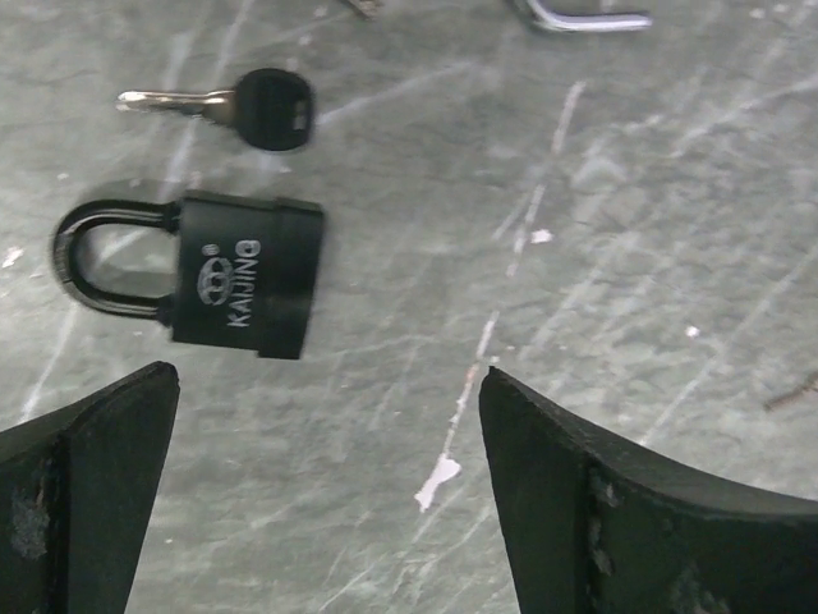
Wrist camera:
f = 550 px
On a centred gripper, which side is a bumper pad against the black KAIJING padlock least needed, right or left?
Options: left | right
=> right
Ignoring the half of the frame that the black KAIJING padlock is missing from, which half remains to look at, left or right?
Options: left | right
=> left
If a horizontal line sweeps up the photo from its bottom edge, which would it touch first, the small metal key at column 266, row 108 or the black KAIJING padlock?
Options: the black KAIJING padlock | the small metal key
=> the black KAIJING padlock
